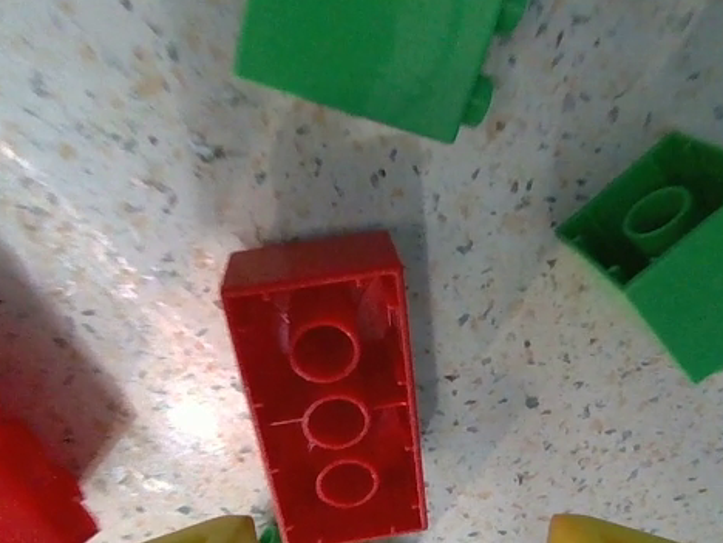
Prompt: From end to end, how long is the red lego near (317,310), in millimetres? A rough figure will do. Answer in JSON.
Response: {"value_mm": 66}

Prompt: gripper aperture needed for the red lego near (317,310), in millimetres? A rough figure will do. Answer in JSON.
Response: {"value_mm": 31}

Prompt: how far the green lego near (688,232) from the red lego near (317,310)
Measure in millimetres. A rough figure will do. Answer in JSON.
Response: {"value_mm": 68}

